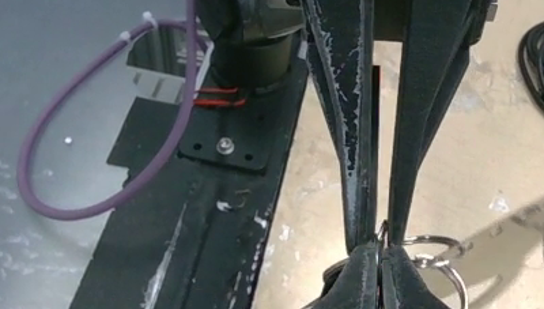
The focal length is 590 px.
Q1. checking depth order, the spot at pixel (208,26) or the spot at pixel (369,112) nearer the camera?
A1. The spot at pixel (369,112) is nearer.

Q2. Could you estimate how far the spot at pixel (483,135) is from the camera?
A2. It's 20.1 in away.

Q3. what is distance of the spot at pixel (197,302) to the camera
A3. Around 16.5 in.

